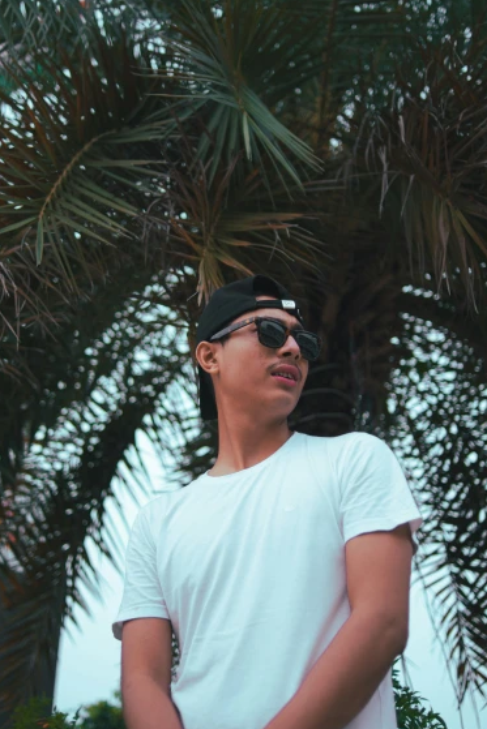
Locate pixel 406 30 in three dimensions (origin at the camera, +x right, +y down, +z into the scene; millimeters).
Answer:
(868, -1779, 5117)

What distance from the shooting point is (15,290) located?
3489mm

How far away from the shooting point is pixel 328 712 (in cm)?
176

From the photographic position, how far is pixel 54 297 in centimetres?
453

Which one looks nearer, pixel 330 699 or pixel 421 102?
pixel 330 699

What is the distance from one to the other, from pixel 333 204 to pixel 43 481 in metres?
2.67

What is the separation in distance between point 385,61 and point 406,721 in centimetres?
332

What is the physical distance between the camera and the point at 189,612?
82.0 inches

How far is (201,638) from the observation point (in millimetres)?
2019

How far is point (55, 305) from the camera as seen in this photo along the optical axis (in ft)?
15.3

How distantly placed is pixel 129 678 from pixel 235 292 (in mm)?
1010

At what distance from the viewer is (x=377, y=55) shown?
4.86 metres

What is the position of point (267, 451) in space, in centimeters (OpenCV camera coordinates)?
(6, 21, 235)

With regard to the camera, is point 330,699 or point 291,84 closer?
point 330,699

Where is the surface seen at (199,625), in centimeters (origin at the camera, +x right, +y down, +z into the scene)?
(-9, 56, 204)

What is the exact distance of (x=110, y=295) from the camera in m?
5.01

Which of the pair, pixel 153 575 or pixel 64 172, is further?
pixel 64 172

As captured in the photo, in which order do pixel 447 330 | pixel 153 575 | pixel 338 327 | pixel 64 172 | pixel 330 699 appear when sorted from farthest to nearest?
pixel 447 330
pixel 338 327
pixel 64 172
pixel 153 575
pixel 330 699

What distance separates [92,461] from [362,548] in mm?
4140

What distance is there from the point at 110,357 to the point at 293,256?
244 centimetres

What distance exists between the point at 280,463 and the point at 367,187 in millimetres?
2585

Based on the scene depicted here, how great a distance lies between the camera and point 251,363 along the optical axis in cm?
237

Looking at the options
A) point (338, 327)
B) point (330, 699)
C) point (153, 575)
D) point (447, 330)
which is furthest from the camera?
point (447, 330)
